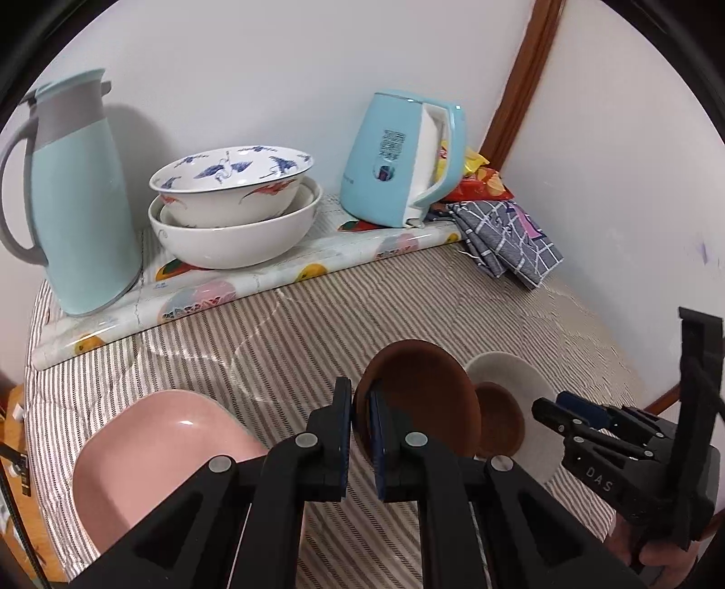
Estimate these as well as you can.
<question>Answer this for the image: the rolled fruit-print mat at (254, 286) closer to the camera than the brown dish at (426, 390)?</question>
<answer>no</answer>
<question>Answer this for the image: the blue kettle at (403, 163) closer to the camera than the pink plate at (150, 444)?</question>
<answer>no</answer>
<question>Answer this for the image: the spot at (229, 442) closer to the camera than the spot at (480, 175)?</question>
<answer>yes</answer>
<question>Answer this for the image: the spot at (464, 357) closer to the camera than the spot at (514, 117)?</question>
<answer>yes</answer>
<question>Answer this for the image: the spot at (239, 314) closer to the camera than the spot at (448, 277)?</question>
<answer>yes</answer>
